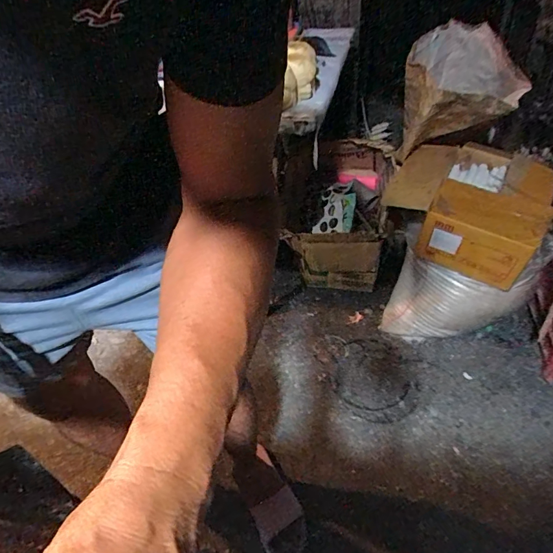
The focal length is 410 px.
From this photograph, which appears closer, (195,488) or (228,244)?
(195,488)

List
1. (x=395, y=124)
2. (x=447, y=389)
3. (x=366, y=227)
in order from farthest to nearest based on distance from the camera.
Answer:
(x=395, y=124) > (x=366, y=227) > (x=447, y=389)

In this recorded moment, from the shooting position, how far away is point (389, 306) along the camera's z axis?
4.140ft

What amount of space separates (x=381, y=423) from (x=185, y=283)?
92.5 cm

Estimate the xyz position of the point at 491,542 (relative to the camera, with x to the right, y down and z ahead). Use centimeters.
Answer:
(45.6, 56.4, 85.9)

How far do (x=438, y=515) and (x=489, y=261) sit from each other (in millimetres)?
606

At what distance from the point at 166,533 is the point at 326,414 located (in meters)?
0.956

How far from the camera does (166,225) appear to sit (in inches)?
18.19

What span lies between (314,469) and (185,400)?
0.887 metres

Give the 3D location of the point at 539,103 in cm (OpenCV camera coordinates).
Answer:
(77.1, -50.7, 119.1)

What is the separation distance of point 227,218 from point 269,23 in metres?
0.142

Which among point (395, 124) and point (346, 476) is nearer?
point (346, 476)

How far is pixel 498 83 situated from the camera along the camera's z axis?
3.377ft

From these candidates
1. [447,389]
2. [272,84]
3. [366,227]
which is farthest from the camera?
[366,227]

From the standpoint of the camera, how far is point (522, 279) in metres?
1.029

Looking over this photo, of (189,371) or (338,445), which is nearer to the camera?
(189,371)

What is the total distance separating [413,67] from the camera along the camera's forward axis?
3.447 ft

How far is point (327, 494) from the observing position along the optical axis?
0.961 meters

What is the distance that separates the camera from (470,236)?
39.84 inches

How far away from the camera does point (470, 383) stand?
1.115 metres

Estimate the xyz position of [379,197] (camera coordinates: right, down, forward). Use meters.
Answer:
(0.324, -0.249, 1.273)

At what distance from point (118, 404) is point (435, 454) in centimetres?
74.8

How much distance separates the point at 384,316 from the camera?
4.179ft
